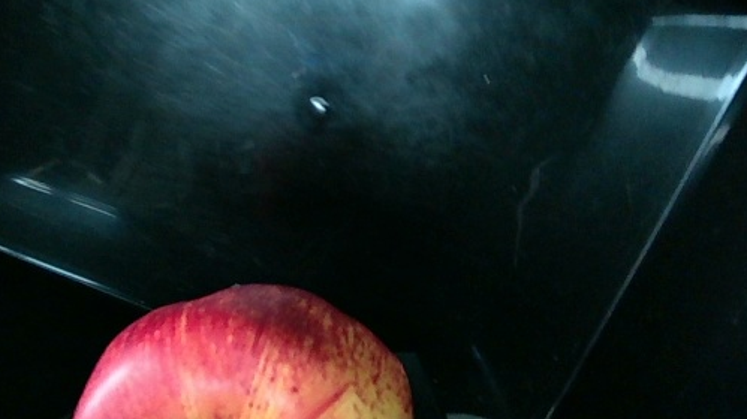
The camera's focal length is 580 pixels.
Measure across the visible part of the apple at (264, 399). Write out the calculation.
True size ≈ 6.7 cm
Opposite edges: (80, 399), (410, 399)
Size in the image = 410 − 80 = 330 px
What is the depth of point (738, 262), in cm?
19.7
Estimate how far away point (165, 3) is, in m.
0.226
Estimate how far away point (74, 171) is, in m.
0.242
